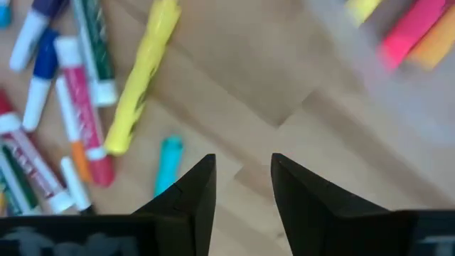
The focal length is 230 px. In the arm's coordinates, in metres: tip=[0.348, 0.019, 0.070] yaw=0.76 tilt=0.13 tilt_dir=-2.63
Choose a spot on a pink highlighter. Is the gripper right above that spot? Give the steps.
Pink highlighter: pixel (413, 25)
Where the gripper would land: (251, 118)
Gap right in the picture ≈ 0.098 m
Gap up in the picture ≈ 0.067 m
Picture right, in the arm's axes = (cos(yaw), sin(yaw)) = (cos(0.76), sin(0.76)) = (0.725, 0.689)
Picture up, in the arm's axes = (-sin(yaw), cos(yaw)) = (-0.689, 0.725)
Move = gap right × picture right + gap up × picture up = 0.098 × (0.725, 0.689) + 0.067 × (-0.689, 0.725) = (0.025, 0.116) m
Target = tip + move = (0.348, 0.019) + (0.025, 0.116) = (0.373, 0.135) m
Length of the move = √(0.025² + 0.116²) = 0.119 m
Lined up (within 0.02 m)? 0.119 ≥ 0.02, so no
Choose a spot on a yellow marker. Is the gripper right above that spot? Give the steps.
Yellow marker: pixel (165, 11)
Where the gripper would land: (251, 118)
Gap right in the picture ≈ -0.059 m
Gap up in the picture ≈ 0.076 m
Picture right, in the arm's axes = (cos(yaw), sin(yaw)) = (cos(0.76), sin(0.76)) = (0.725, 0.689)
Picture up, in the arm's axes = (-sin(yaw), cos(yaw)) = (-0.689, 0.725)
Move = gap right × picture right + gap up × picture up = -0.059 × (0.725, 0.689) + 0.076 × (-0.689, 0.725) = (-0.095, 0.014) m
Target = tip + move = (0.348, 0.019) + (-0.095, 0.014) = (0.253, 0.033) m
Length of the move = √((-0.095)² + 0.014²) = 0.096 m
Lined up (within 0.02 m)? 0.096 ≥ 0.02, so no
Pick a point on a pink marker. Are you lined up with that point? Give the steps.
Pink marker: pixel (67, 45)
Where the gripper would land: (251, 118)
Gap right in the picture ≈ -0.130 m
Gap up in the picture ≈ 0.055 m
Picture right, in the arm's axes = (cos(yaw), sin(yaw)) = (cos(0.76), sin(0.76)) = (0.725, 0.689)
Picture up, in the arm's axes = (-sin(yaw), cos(yaw)) = (-0.689, 0.725)
Move = gap right × picture right + gap up × picture up = -0.130 × (0.725, 0.689) + 0.055 × (-0.689, 0.725) = (-0.132, -0.050) m
Target = tip + move = (0.348, 0.019) + (-0.132, -0.050) = (0.216, -0.031) m
Length of the move = √((-0.132)² + (-0.050)²) = 0.141 m
Lined up (within 0.02 m)? 0.141 ≥ 0.02, so no
